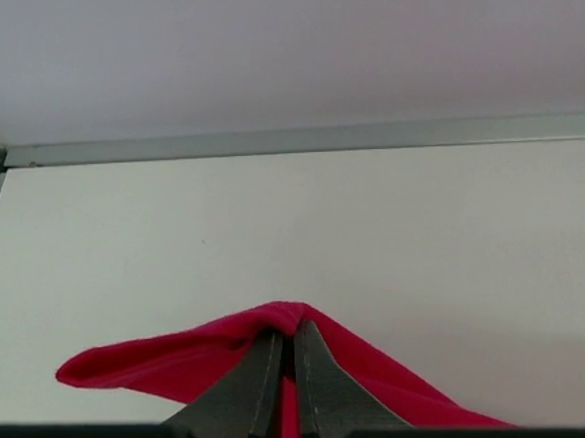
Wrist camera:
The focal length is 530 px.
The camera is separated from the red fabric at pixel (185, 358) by 14.1 cm.
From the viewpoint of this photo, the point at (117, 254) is 44.6 cm away.
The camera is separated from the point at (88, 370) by 13.5 cm.
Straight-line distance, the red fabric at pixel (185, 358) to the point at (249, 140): 34.2 cm.
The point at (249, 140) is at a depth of 46.6 cm.
